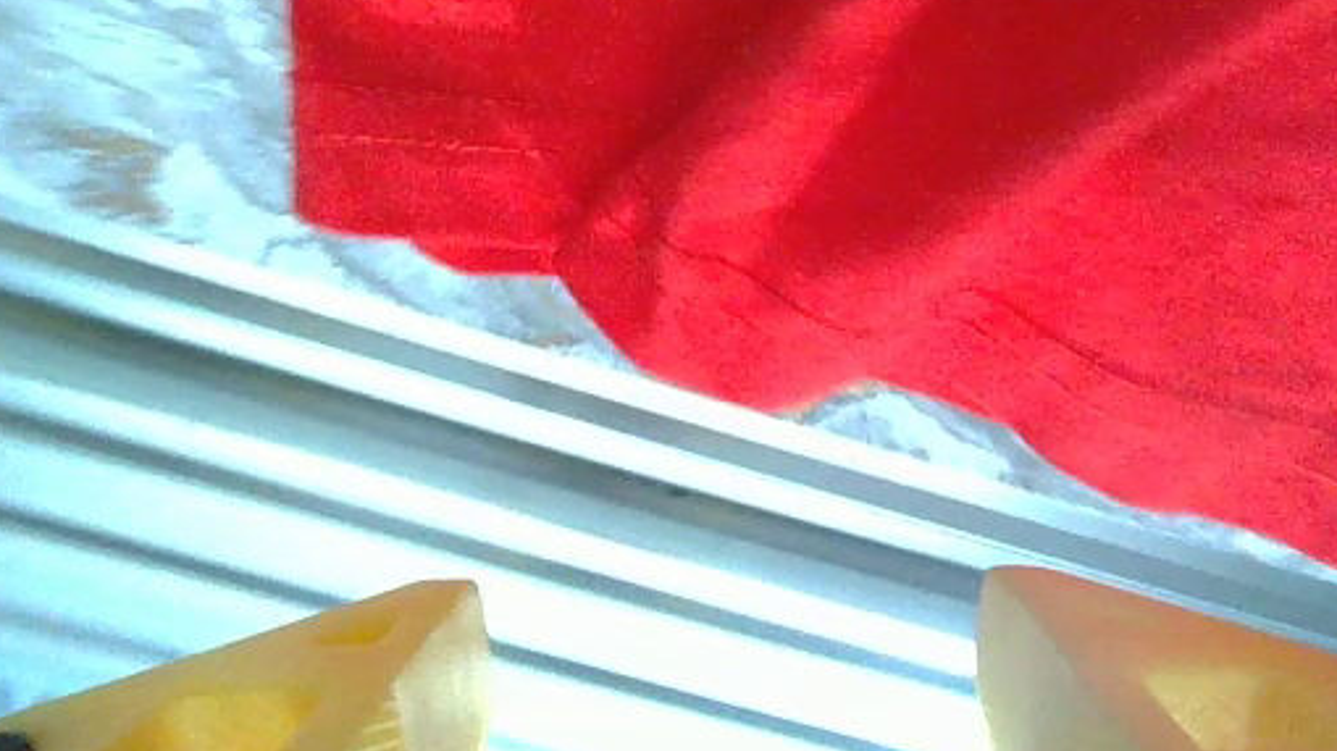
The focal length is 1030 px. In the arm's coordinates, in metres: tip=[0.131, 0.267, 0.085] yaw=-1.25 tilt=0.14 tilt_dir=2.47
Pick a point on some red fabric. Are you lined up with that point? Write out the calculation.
Red fabric: pixel (1009, 11)
Where the gripper would land: (773, 299)
Offset right in the image ~ 0.029 m
Offset up in the image ~ 0.037 m
Image right, in the arm's axes = (cos(yaw), sin(yaw)) = (cos(-1.25), sin(-1.25)) = (0.315, -0.949)
Image up, in the arm's axes = (-sin(yaw), cos(yaw)) = (0.949, 0.315)
Move = offset right * image right + offset up * image up = 0.029 * (0.315, -0.949) + 0.037 * (0.949, 0.315) = (0.044, -0.016) m
New position = tip + move = (0.131, 0.267) + (0.044, -0.016) = (0.175, 0.251) m
Distance to move = sqrt(0.044**2 + (-0.016)**2) = 0.047 m
Lined up (within 0.02 m)? 0.047 >= 0.02, so no
